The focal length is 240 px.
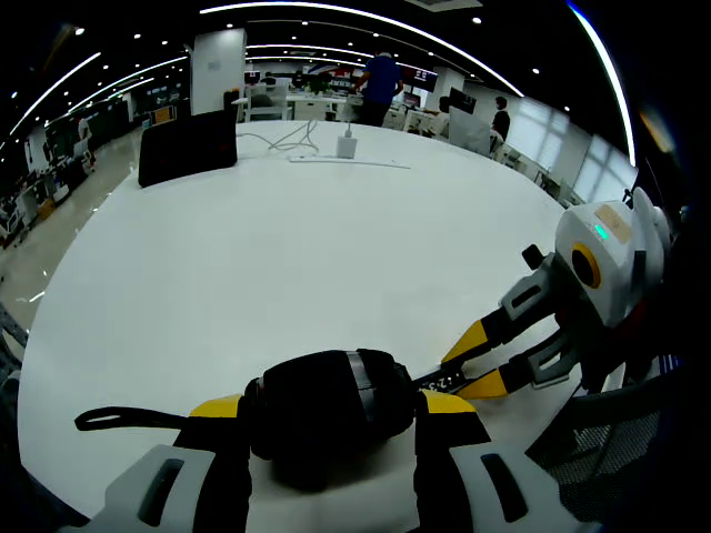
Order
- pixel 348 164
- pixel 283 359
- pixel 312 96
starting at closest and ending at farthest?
pixel 283 359 < pixel 348 164 < pixel 312 96

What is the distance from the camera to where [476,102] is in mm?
3829

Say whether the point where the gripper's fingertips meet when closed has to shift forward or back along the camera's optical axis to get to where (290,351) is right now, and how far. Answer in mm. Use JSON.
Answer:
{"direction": "forward", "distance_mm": 61}

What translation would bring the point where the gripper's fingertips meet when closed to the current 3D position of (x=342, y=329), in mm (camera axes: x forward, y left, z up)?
(82, 5, 17)

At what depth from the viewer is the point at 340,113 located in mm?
2916

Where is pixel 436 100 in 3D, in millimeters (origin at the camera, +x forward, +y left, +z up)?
(4143, -2199, 4309)

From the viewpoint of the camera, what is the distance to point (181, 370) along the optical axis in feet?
0.48

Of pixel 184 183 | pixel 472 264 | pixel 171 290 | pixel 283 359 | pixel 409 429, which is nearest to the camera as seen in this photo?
pixel 409 429

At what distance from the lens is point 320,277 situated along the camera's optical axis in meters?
0.23

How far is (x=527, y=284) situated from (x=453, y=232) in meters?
0.21

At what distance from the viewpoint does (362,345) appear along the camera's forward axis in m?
0.19

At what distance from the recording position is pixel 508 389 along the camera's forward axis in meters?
0.12

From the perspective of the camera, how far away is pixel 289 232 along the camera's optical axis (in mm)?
279

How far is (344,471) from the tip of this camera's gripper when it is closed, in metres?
0.07

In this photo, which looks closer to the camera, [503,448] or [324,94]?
[503,448]

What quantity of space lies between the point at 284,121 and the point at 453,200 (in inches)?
33.33

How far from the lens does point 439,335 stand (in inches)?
8.04

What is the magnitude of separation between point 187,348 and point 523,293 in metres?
0.28

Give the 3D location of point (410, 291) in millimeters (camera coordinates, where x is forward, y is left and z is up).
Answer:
(239, -69, -12)

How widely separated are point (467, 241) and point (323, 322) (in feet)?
0.87

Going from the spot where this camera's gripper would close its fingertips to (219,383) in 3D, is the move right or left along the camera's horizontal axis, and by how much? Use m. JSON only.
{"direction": "left", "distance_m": 0.097}

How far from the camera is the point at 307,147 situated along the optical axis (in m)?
0.56

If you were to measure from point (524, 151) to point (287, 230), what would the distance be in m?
6.04

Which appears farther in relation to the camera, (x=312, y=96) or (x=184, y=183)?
(x=312, y=96)

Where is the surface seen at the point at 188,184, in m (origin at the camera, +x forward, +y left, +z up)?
(0.352, 0.296, 0.181)

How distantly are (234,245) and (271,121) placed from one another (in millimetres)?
916

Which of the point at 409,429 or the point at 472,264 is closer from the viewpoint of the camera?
the point at 409,429
